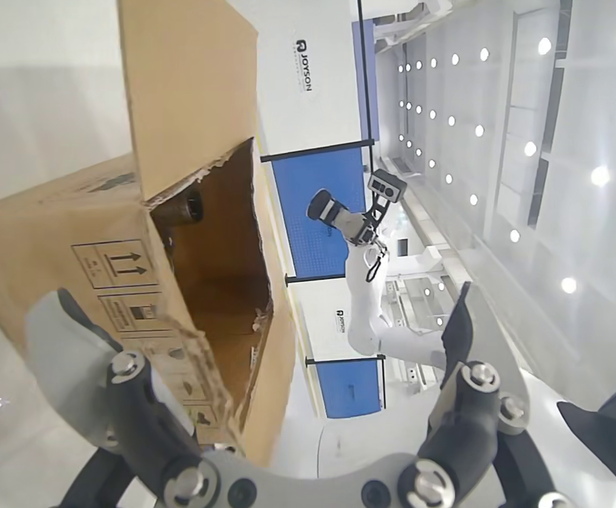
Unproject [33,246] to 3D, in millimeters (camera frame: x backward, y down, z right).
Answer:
(-193, -5, -175)

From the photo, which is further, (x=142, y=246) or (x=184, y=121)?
(x=184, y=121)

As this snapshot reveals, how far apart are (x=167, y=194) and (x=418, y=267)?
6.78m

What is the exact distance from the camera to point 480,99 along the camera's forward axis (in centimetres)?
542.6

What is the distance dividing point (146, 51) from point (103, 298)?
152 millimetres

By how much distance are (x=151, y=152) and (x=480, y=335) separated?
18.2cm

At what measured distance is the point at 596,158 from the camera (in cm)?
353.5

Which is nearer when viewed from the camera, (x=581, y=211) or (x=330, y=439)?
(x=330, y=439)

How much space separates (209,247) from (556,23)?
534.6cm

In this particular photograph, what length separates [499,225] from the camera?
559.0 centimetres

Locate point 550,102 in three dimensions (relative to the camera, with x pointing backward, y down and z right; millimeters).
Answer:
(-4074, -2015, 3225)

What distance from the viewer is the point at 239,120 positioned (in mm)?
342

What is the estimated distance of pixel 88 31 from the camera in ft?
1.18

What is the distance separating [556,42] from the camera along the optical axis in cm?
378.4

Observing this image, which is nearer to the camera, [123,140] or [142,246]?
[142,246]

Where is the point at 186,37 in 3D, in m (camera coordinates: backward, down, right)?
(-0.192, -0.131, -0.073)

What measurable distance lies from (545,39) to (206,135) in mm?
5520

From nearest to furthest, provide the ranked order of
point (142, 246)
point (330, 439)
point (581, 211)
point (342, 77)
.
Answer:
point (142, 246) < point (330, 439) < point (342, 77) < point (581, 211)

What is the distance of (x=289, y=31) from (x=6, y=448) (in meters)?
3.10

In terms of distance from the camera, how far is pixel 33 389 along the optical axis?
0.25 meters

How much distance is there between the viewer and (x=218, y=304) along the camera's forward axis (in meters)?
0.48

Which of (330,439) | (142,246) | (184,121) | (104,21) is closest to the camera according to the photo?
(142,246)

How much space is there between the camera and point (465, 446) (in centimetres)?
6.0
